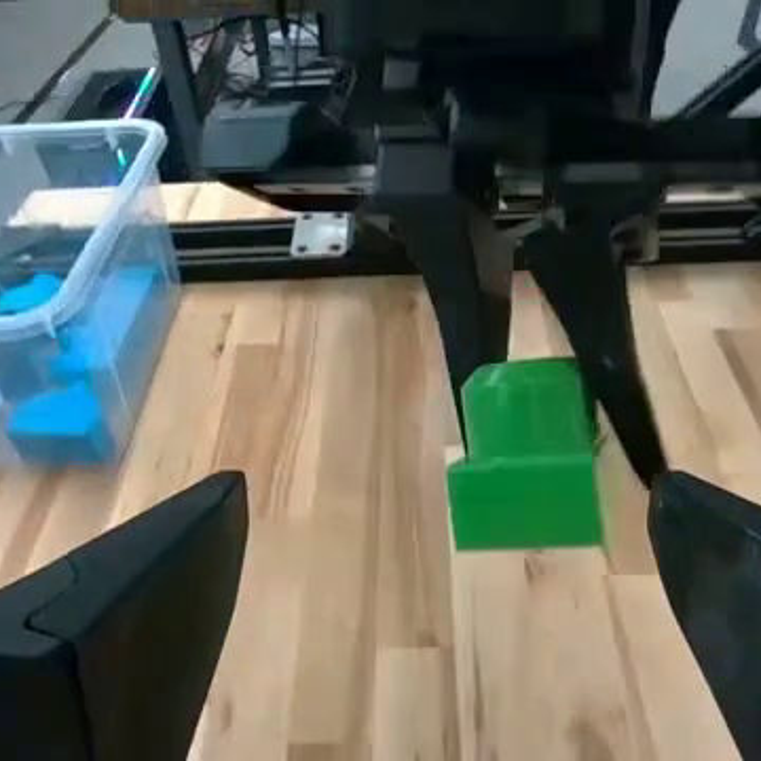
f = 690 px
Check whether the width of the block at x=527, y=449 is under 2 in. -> Yes
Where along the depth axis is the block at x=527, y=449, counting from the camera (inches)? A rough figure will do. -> 6 in
